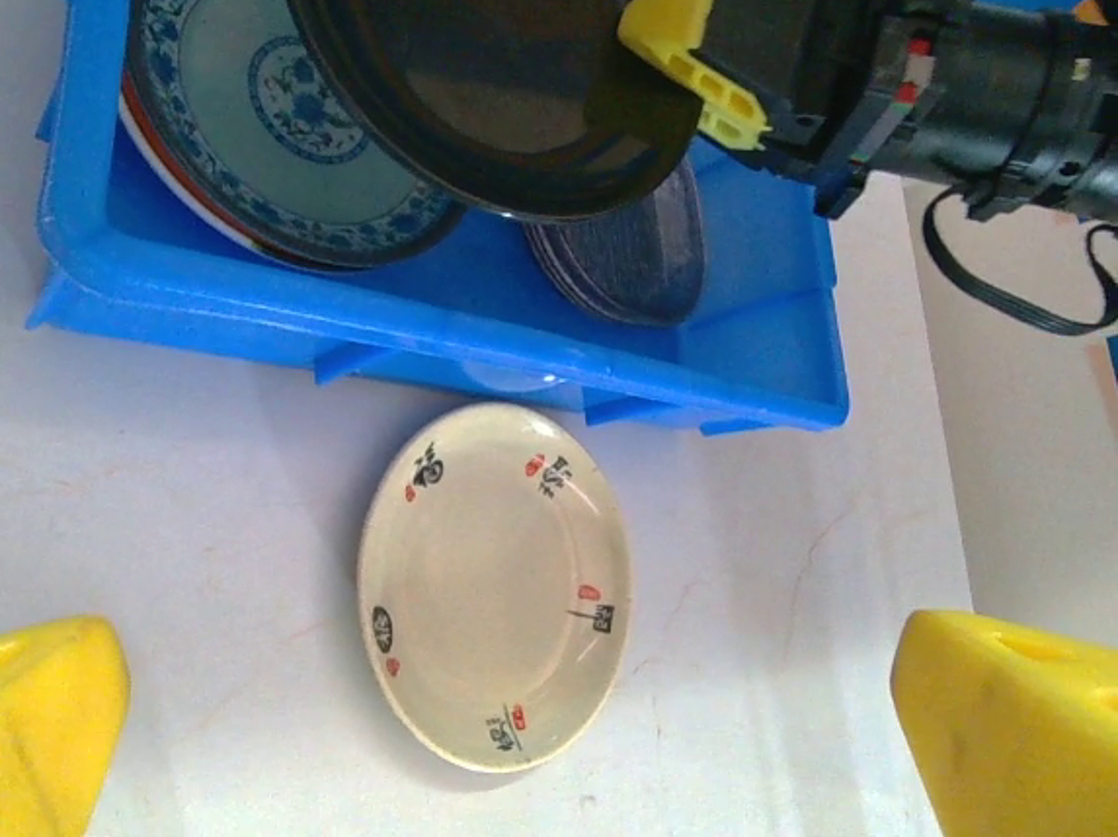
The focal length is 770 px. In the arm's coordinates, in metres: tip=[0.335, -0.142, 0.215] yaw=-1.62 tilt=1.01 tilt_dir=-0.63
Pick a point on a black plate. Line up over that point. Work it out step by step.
Black plate: pixel (461, 18)
Going straight down, the gripper lands at: (90, 642)
Offset right in the picture: about 0.052 m
Offset up in the picture: about 0.187 m
Picture right, in the arm's axes = (cos(yaw), sin(yaw)) = (cos(-1.62), sin(-1.62)) = (-0.049, -0.999)
Picture up, in the arm's axes = (-sin(yaw), cos(yaw)) = (0.999, -0.049)
Move = offset right * picture right + offset up * picture up = 0.052 * (-0.049, -0.999) + 0.187 * (0.999, -0.049) = (0.184, -0.061) m
New position = tip + move = (0.335, -0.142) + (0.184, -0.061) = (0.519, -0.203) m
Length of the move = sqrt(0.184^2 + (-0.061)^2) = 0.194 m
Lined up before moving (within 0.02 m)? 0.194 >= 0.02, so no
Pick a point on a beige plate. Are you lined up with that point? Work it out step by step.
Beige plate: pixel (496, 572)
Going straight down, the gripper lands at: (90, 642)
Offset right in the picture: about 0.160 m
Offset up in the picture: about 0.028 m
Picture right, in the arm's axes = (cos(yaw), sin(yaw)) = (cos(-1.62), sin(-1.62)) = (-0.049, -0.999)
Picture up, in the arm's axes = (-sin(yaw), cos(yaw)) = (0.999, -0.049)
Move = offset right * picture right + offset up * picture up = 0.160 * (-0.049, -0.999) + 0.028 * (0.999, -0.049) = (0.020, -0.161) m
New position = tip + move = (0.335, -0.142) + (0.020, -0.161) = (0.355, -0.303) m
Length of the move = sqrt(0.020^2 + (-0.161)^2) = 0.162 m
Lined up (within 0.02 m)? 0.162 >= 0.02, so no
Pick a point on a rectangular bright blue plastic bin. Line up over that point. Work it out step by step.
Rectangular bright blue plastic bin: pixel (465, 318)
Going straight down, the gripper lands at: (90, 642)
Offset right in the picture: about 0.066 m
Offset up in the picture: about 0.092 m
Picture right, in the arm's axes = (cos(yaw), sin(yaw)) = (cos(-1.62), sin(-1.62)) = (-0.049, -0.999)
Picture up, in the arm's axes = (-sin(yaw), cos(yaw)) = (0.999, -0.049)
Move = offset right * picture right + offset up * picture up = 0.066 * (-0.049, -0.999) + 0.092 * (0.999, -0.049) = (0.089, -0.070) m
New position = tip + move = (0.335, -0.142) + (0.089, -0.070) = (0.424, -0.212) m
Length of the move = sqrt(0.089^2 + (-0.070)^2) = 0.113 m
Lined up before moving (within 0.02 m)? 0.113 >= 0.02, so no
